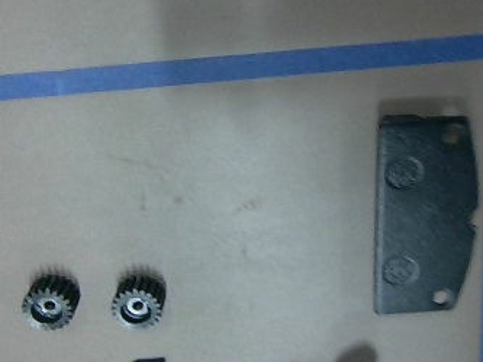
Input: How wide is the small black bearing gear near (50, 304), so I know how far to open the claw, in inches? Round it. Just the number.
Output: 1
